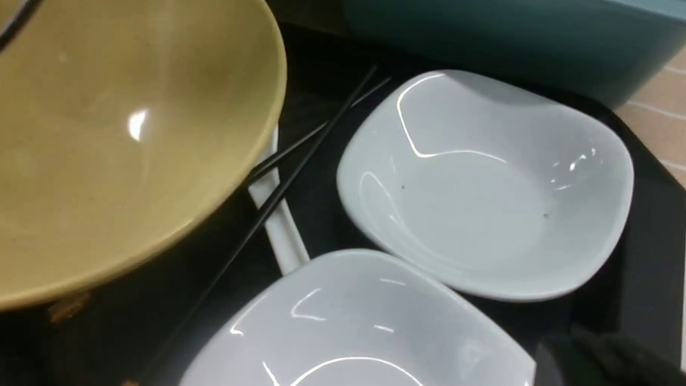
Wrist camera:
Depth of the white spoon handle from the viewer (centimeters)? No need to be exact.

about 34 centimetres

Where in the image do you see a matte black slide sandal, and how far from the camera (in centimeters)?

not in this picture

